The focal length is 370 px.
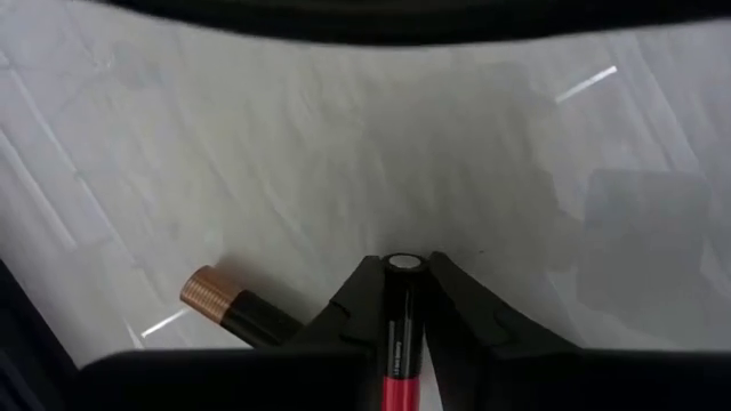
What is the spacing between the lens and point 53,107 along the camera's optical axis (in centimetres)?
11.9

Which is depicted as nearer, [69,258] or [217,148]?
[217,148]

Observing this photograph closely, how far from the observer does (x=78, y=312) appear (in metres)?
0.14

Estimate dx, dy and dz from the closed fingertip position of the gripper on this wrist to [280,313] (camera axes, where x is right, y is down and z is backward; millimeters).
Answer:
(-36, 12, -1)

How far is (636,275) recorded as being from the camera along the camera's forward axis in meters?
0.09

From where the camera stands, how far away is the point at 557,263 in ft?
0.30

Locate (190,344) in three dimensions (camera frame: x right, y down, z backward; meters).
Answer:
(-0.063, 0.048, -0.129)

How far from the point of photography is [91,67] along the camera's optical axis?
0.368ft

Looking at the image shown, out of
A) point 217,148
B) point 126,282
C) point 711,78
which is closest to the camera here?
point 711,78

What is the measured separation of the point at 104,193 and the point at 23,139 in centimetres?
3.5

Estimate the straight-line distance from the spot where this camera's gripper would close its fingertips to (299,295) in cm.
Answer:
3.2

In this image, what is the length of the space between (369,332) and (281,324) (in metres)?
0.05

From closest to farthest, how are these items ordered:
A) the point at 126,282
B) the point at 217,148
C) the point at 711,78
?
the point at 711,78
the point at 217,148
the point at 126,282

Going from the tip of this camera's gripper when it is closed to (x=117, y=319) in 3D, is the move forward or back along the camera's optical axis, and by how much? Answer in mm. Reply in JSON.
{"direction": "forward", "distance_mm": 26}

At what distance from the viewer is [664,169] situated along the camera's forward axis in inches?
3.25

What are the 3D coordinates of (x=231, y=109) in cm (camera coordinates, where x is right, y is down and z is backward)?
(-3.9, -2.8, -10.4)

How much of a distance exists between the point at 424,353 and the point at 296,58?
0.283 ft

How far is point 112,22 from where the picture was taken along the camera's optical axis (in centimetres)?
10.7

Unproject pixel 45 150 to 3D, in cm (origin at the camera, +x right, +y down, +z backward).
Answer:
(-11.0, -2.0, -12.4)

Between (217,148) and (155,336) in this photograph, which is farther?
(155,336)

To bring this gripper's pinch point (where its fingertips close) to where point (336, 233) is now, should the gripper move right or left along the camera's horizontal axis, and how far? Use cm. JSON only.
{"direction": "left", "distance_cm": 1.9}

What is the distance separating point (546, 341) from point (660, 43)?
6.8 centimetres

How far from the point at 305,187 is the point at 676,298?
9.8 centimetres

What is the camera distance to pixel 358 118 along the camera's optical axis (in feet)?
0.32

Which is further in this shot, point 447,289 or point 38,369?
point 38,369

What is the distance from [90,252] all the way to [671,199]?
17.6cm

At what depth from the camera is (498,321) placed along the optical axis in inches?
2.60
